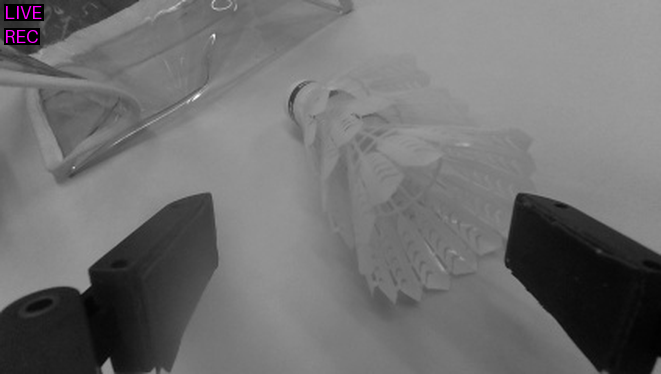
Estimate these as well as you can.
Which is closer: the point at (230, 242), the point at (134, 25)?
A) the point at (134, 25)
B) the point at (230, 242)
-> B
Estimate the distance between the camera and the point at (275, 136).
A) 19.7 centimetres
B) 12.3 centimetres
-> A
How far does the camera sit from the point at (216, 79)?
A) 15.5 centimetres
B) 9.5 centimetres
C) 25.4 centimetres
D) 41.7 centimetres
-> C
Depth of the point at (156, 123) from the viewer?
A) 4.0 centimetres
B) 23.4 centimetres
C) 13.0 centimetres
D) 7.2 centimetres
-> B
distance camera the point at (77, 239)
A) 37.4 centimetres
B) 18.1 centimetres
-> B
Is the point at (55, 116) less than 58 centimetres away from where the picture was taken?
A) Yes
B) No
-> A
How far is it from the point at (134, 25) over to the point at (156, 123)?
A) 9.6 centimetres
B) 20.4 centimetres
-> B
